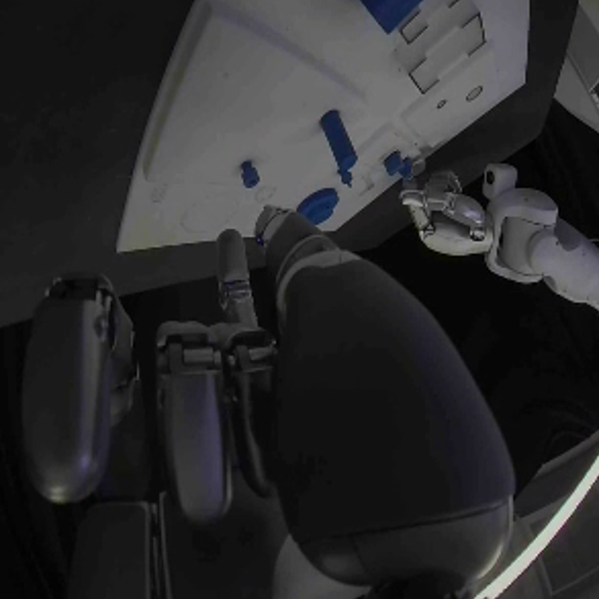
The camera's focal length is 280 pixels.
What's the as-the-crow-flies distance from point (93, 31) to point (113, 199)? Answer: A string stretched from point (93, 31) to point (113, 199) would measure 5 in.
the depth at point (505, 375)? Answer: From the viewpoint of this photo, point (505, 375) is 35 in away.
Give me the direct distance from point (505, 148) to point (505, 375). Answer: Measured in 3D, the distance from point (505, 148) to point (505, 375) is 29 in.
What's the range from the camera to point (397, 7)? Answer: The photo places point (397, 7) at a depth of 4 in.
When you look at this photo, can you tell me which of the two, point (113, 199) or point (164, 80), is positioned farther away from the camera that took it? Answer: Of point (113, 199) and point (164, 80), the more remote from the camera is point (113, 199).
Depth check: which is nearer the camera, point (444, 158) or point (93, 31)? Answer: The nearer to the camera, of point (444, 158) and point (93, 31), is point (93, 31).
